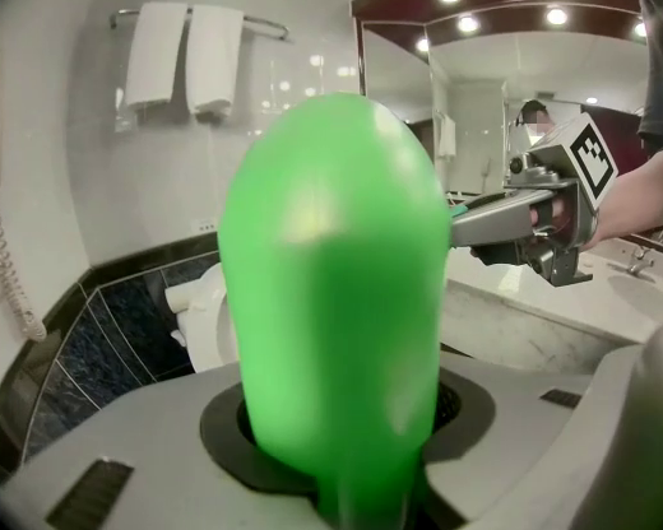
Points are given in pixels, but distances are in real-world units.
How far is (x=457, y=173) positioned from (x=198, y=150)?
249.5cm

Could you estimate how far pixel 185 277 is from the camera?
0.568m

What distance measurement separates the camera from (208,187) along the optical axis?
534 mm

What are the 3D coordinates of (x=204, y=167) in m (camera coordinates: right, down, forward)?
(-0.405, -0.297, 0.504)

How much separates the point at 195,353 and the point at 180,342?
147mm

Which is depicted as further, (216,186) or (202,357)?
(216,186)

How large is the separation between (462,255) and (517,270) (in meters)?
0.176

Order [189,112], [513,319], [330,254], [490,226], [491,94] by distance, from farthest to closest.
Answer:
[491,94] → [189,112] → [513,319] → [490,226] → [330,254]

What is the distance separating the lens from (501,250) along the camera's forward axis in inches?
6.11

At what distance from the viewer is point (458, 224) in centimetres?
13.4

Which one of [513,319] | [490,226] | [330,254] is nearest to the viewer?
[330,254]

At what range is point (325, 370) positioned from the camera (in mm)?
51

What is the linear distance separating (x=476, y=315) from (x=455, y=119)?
96.64 inches

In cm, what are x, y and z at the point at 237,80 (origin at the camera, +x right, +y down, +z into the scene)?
(-33.0, -60.7, 44.6)

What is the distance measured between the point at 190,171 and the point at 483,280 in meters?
0.884

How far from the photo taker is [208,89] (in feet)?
1.128

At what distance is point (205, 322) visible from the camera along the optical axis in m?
0.429

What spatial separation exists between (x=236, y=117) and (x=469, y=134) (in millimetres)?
2437

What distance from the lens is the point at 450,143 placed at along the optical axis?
166.6 cm

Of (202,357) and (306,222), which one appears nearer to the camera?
(306,222)

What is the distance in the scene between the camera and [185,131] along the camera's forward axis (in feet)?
1.394

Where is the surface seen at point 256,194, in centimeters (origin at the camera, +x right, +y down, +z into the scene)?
(-2.2, -2.1, 5.3)

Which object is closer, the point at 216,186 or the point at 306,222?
the point at 306,222
